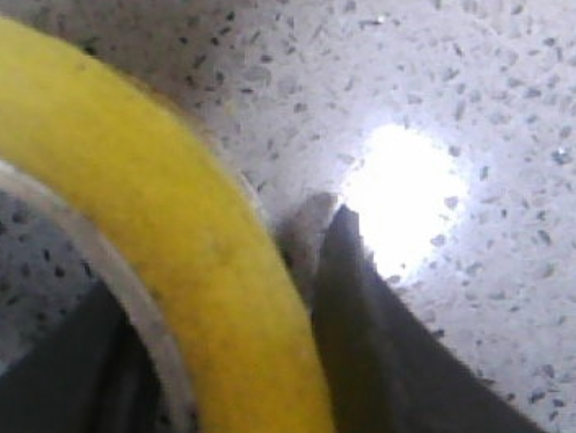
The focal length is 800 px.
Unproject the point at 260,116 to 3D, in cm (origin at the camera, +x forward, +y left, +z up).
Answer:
(13.5, 0.5, 1.7)

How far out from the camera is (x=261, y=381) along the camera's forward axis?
0.093 metres

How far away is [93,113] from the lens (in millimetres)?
86

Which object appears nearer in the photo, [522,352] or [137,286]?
[137,286]

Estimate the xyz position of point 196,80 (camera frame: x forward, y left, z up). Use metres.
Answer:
(0.134, 0.015, 0.023)

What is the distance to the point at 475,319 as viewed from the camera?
140mm

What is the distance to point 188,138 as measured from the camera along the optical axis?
0.091 metres

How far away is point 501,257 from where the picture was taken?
0.139 m

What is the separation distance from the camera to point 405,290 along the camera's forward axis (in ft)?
0.456

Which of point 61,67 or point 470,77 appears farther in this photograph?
point 470,77

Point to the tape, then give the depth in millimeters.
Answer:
(23, 95), 84 millimeters

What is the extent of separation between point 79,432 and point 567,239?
9.5 cm

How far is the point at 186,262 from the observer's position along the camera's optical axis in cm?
8.9

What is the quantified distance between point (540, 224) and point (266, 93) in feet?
0.169

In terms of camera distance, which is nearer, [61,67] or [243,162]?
[61,67]

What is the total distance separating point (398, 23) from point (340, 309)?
0.052 meters

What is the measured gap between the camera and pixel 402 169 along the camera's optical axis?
0.449ft

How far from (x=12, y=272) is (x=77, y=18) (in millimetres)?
44
